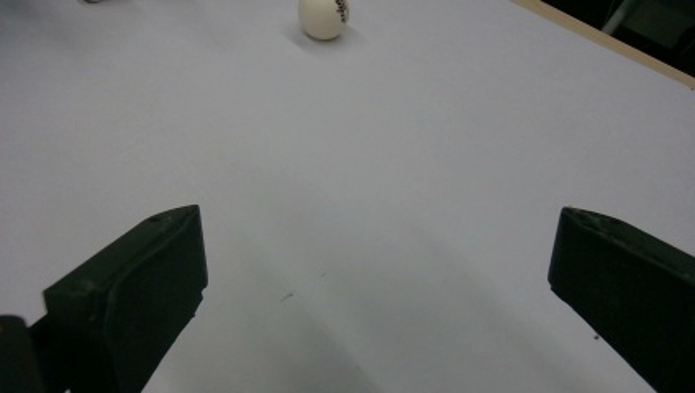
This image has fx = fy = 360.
**Question:** Between the spot at (518,167) and the ball at (323,17), what's the distance, in m? Number only.
**Answer:** 0.174

**Question:** Does the camera see the spot at (518,167) at a greater distance than the spot at (543,305)?
**Answer:** yes

**Question:** Tell me the distance from the viewpoint to the ball at (323,17). Measure in m. Number only.
**Answer:** 0.261

**Question:** Work out which of the spot at (356,143) and the spot at (151,15) is closer to the camera.
**Answer:** spot at (356,143)

